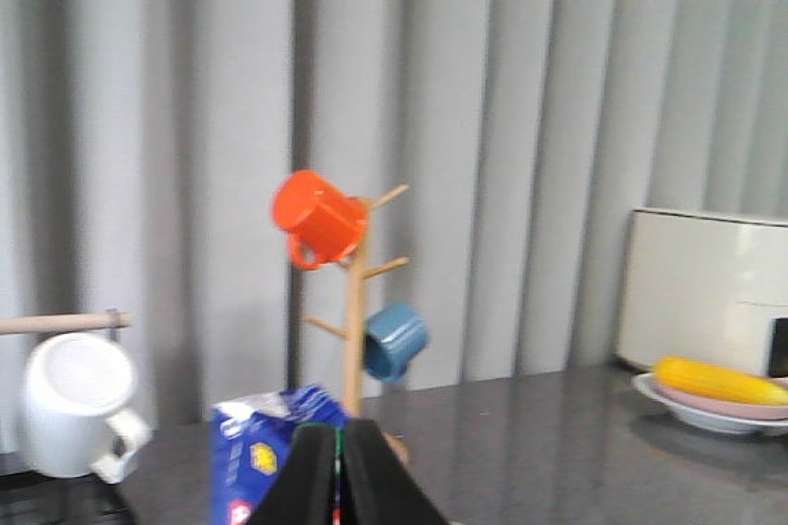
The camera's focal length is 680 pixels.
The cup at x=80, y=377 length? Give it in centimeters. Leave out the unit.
10.9

